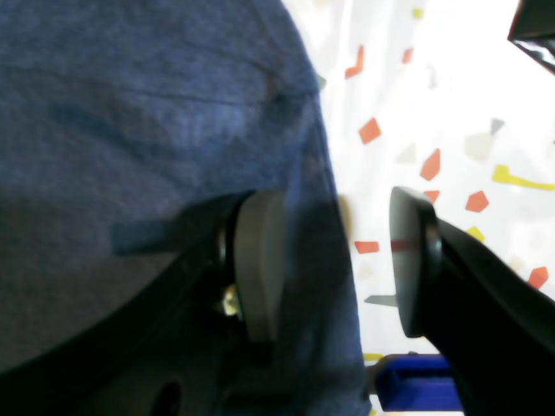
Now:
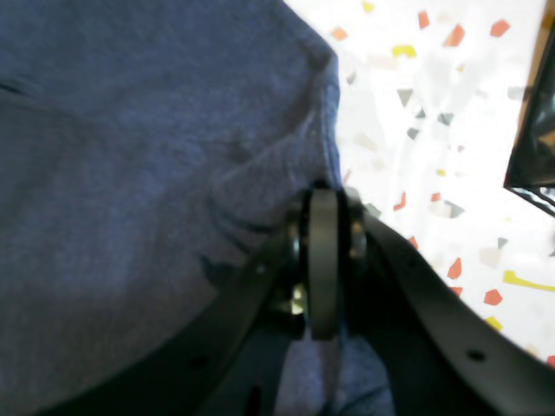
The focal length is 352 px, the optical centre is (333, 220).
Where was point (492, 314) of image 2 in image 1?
[474, 223]
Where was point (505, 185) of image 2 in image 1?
[511, 35]
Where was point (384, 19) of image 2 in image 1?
out of view
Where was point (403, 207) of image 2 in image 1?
[359, 72]
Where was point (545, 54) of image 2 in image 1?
out of view
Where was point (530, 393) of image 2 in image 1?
on the gripper
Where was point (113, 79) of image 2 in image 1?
out of view
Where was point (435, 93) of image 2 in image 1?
out of view
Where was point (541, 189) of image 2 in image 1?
out of view
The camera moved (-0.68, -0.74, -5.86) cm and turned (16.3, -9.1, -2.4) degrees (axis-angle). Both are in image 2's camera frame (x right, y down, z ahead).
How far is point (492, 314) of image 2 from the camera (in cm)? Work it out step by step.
In image 1: (474, 223)
Lens distortion: small
Corrected for the turn = (474, 223) rotated by (-16.3, 9.1, 2.4) degrees = (551, 339)
Parallax in x = 551 − 492 = 59 px
Pixels from centre = 551 − 333 = 218 px
Depth = (focal length × move right − pixels from centre × move ahead) / parallax = (352 × (-0.68) − 218 × (-5.86)) / 59 = (-239.36 − (-1277.48)) / 59 = 1038.12 / 59 = 17.6 cm
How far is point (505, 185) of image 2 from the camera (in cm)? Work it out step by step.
In image 1: (511, 35)
Lens distortion: small
Corrected for the turn = (511, 35) rotated by (-16.3, 9.1, 2.4) degrees = (571, 146)
Parallax in x = 571 − 505 = 66 px
Pixels from centre = 571 − 333 = 238 px
Depth = (focal length × move right − pixels from centre × move ahead) / parallax = (352 × (-0.68) − 238 × (-5.86)) / 66 = (-239.36 − (-1394.68)) / 66 = 1155.32 / 66 = 17.5 cm
